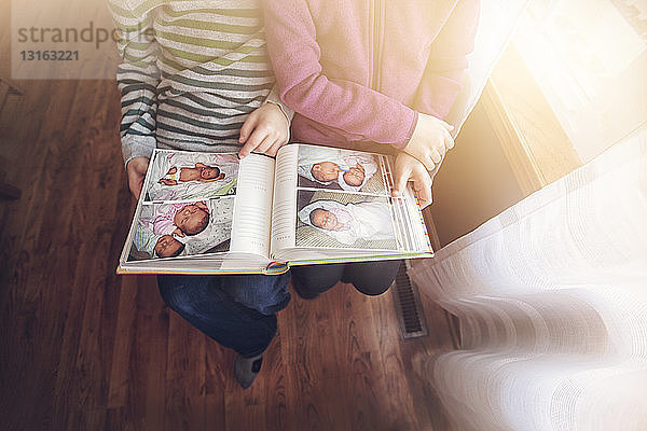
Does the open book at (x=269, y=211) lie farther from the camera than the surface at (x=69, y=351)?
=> No.
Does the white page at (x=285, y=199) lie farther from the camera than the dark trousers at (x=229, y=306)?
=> No.
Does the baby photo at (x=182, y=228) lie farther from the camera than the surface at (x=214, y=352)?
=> No.
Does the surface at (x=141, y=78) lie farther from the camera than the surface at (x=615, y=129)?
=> Yes.
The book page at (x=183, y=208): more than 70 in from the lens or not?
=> No.
